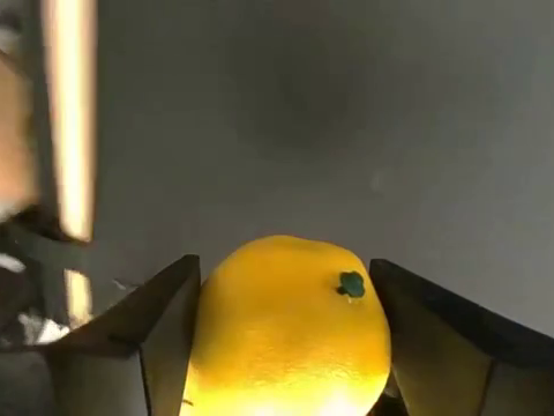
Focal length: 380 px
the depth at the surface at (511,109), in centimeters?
14.3 cm.
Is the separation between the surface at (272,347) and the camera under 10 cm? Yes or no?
Yes.
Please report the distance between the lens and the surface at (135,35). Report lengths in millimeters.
151 mm.
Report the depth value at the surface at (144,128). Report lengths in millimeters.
174 mm.
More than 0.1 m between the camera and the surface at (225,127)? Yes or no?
Yes.
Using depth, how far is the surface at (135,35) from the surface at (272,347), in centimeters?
13.6 cm.
